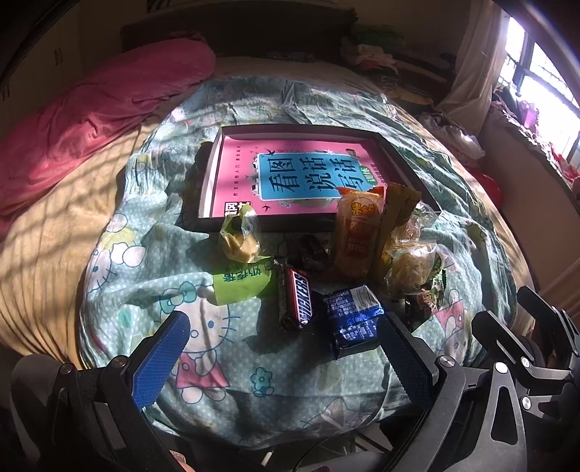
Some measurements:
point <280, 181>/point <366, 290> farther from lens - Point <280, 181>
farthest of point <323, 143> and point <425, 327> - Point <323, 143>
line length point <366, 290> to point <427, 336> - 9.9 centimeters
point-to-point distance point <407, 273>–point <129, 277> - 28.0 centimeters
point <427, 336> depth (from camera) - 19.6 centimeters
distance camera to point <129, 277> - 18.7 centimeters
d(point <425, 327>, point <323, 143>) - 33.9 centimeters
